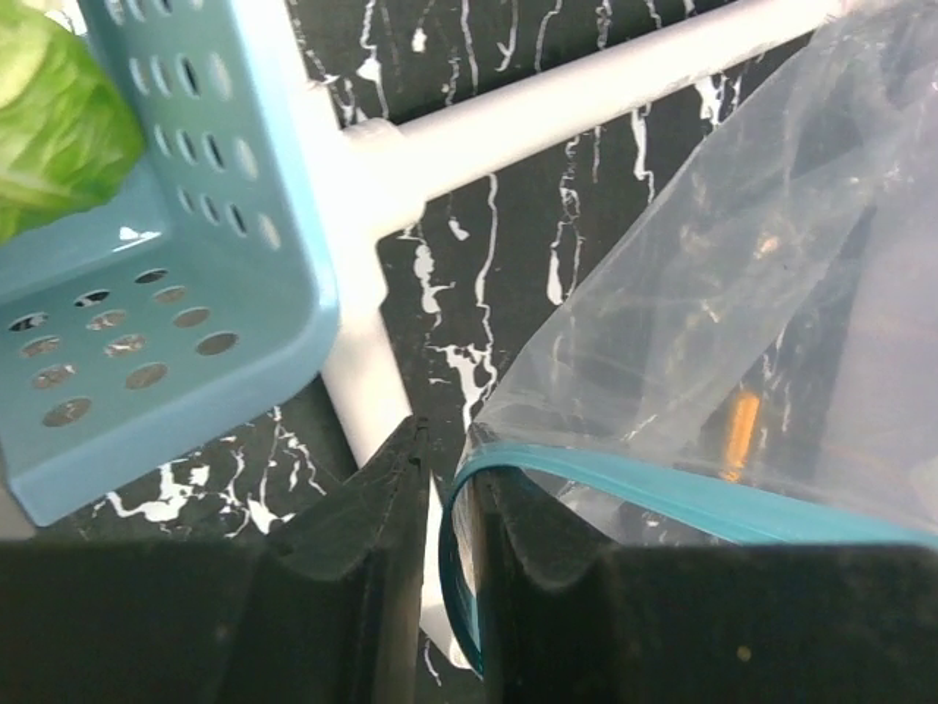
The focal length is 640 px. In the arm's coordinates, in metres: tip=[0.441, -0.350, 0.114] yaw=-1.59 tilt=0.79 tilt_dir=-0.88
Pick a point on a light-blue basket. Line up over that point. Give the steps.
Light-blue basket: pixel (115, 336)
Going straight down, the gripper lands at: (285, 328)
Offset right in the picture ≈ -0.059 m
Offset up in the picture ≈ 0.026 m
Picture right, in the arm's axes = (cos(yaw), sin(yaw)) = (cos(-1.59), sin(-1.59)) = (-0.019, -1.000)
Picture up, in the arm's axes = (-sin(yaw), cos(yaw)) = (1.000, -0.019)
Move = offset right · picture right + offset up · picture up = -0.059 · (-0.019, -1.000) + 0.026 · (1.000, -0.019) = (0.027, 0.059) m
Target = tip + move = (0.441, -0.350) + (0.027, 0.059) = (0.468, -0.291) m
Length of the move = √(0.027² + 0.059²) = 0.065 m
Lined up to begin with (within 0.02 m)? 0.065 ≥ 0.02, so no
